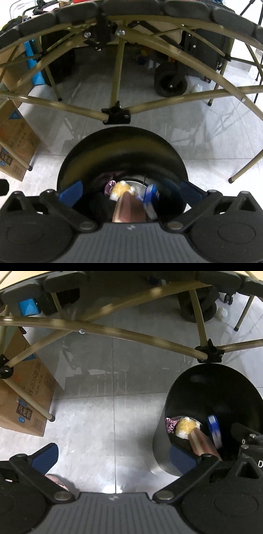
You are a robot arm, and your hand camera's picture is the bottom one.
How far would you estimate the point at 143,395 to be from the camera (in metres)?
0.58

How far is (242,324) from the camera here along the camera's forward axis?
729 mm

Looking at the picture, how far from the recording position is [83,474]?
1.587ft

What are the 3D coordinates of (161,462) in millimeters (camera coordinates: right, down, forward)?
(81, 156, 436)

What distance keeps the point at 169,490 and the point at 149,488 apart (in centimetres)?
45.7

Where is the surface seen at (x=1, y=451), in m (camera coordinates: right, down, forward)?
(-0.478, 0.186, 0.499)

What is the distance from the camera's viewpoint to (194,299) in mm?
276

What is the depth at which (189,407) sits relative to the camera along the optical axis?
0.46 m

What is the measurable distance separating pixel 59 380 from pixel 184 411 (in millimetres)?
451

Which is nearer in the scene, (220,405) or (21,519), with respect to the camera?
(21,519)

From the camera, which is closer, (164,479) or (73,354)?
(164,479)

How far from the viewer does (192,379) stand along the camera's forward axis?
33.9 cm

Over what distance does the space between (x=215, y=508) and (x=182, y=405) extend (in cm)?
40.6

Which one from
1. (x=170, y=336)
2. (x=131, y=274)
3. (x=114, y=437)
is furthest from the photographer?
(x=170, y=336)

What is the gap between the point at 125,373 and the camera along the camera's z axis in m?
0.61

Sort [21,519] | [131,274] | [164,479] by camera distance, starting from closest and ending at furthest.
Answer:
1. [21,519]
2. [131,274]
3. [164,479]

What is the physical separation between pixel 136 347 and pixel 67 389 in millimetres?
309

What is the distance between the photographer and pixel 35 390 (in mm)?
463

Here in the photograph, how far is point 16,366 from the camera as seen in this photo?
0.36 metres

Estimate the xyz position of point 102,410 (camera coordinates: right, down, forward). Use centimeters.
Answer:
(-9.3, 2.5, 56.3)

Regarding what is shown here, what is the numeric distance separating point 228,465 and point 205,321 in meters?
0.78

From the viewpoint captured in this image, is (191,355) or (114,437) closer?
(191,355)
